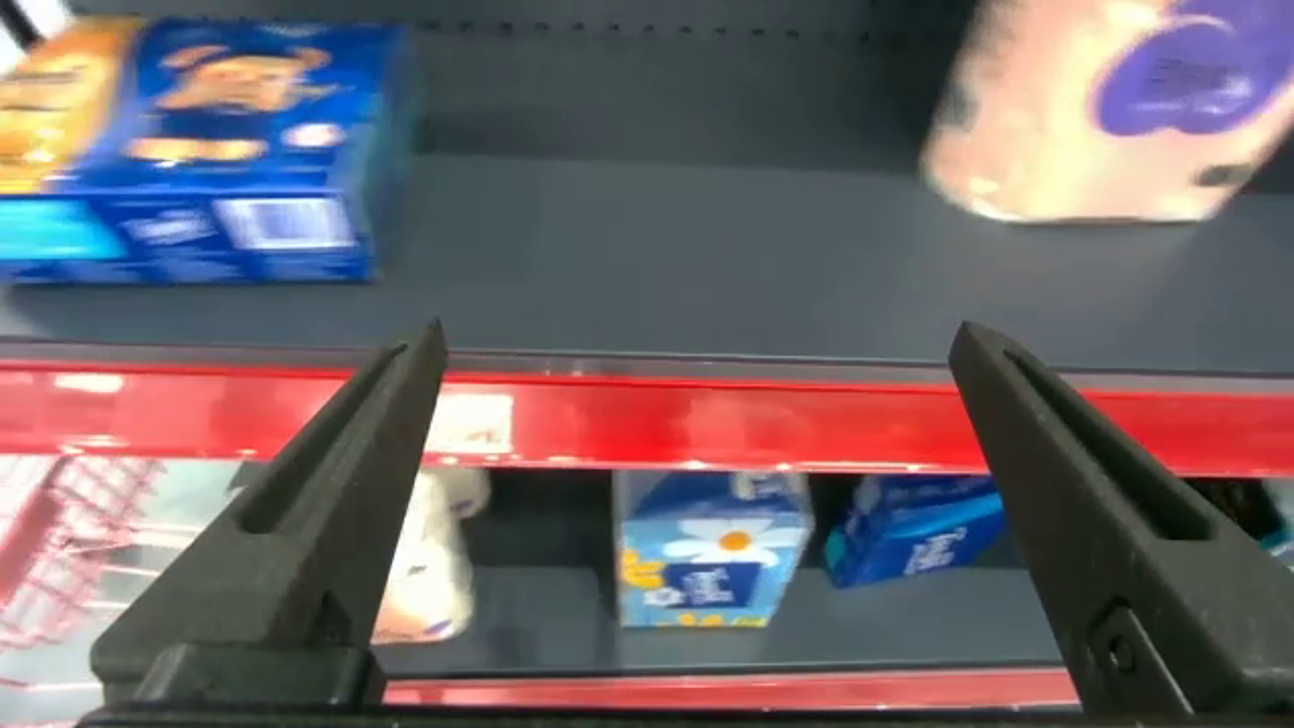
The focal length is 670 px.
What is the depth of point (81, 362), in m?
0.261
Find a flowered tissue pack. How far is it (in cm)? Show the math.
Position in the image: (712, 526)
Opposite edges: (617, 549), (801, 549)
Span in pixels = 801 − 617 = 184 px
True span ≈ 13.8 cm
Depth = focal length × true span / span in pixels = 670 × 13.8 / 184 = 50.2 cm
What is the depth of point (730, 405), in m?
0.271
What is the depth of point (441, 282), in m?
0.295
